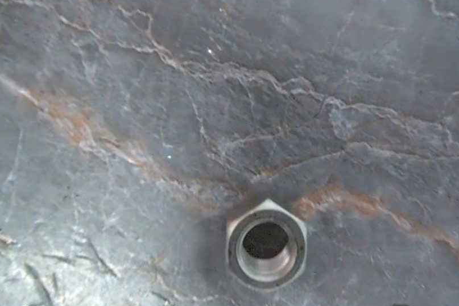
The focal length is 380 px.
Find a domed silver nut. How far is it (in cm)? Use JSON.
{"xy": [265, 235], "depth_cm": 12.0}
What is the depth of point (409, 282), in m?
0.128
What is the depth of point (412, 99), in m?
0.124
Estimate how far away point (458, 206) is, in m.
0.128
